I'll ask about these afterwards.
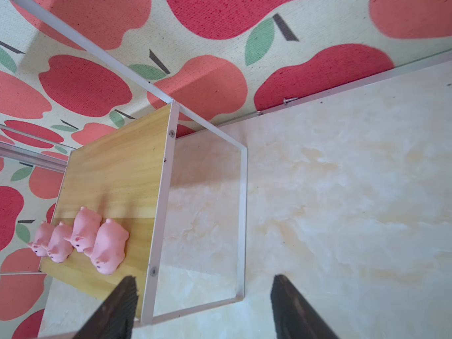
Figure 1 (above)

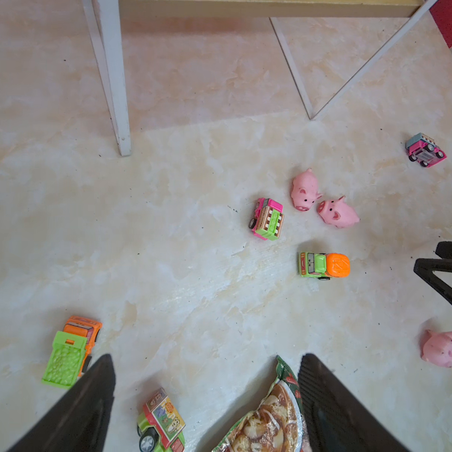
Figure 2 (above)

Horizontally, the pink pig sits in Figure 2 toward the right.
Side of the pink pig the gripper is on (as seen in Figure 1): right
